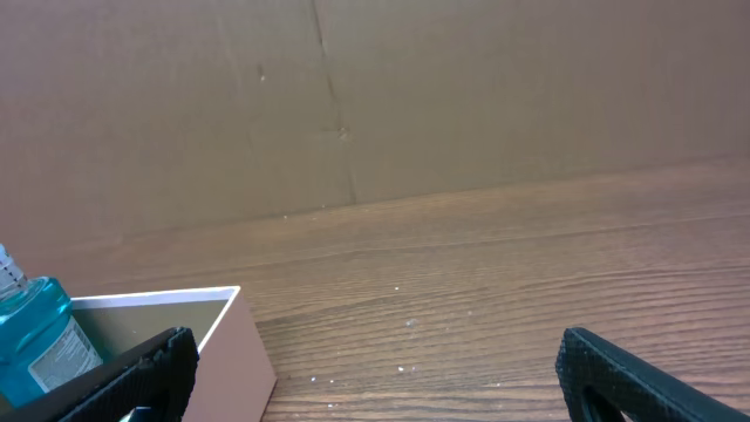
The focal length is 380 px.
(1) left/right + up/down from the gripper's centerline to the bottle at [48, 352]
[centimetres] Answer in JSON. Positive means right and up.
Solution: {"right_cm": -23.2, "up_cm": -13.4}
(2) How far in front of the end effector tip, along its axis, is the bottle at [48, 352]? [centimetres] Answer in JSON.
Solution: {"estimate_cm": 12.9}
